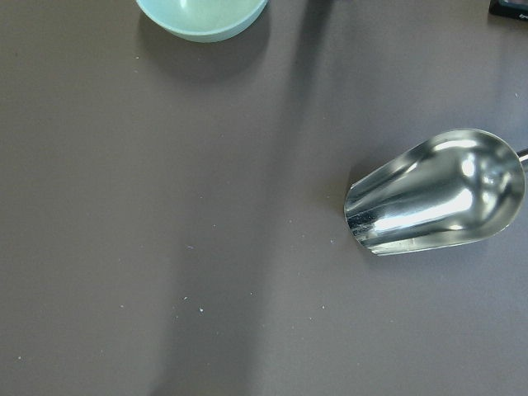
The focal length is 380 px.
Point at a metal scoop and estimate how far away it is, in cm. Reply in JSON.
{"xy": [437, 194], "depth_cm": 33.7}
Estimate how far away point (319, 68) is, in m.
0.375
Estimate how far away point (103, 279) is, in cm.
37.9
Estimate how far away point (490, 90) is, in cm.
36.2
